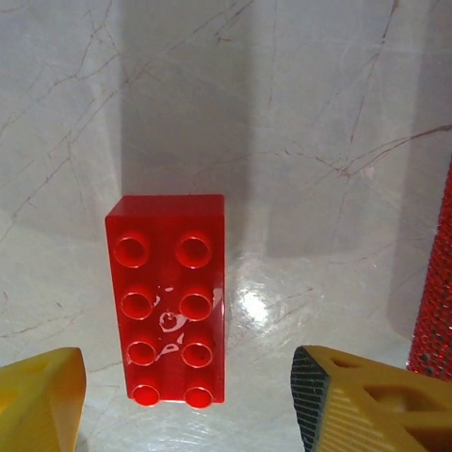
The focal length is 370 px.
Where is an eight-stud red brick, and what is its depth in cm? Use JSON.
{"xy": [169, 302], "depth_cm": 10.2}
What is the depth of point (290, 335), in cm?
12.7
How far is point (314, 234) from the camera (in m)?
0.113
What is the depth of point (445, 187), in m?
0.095
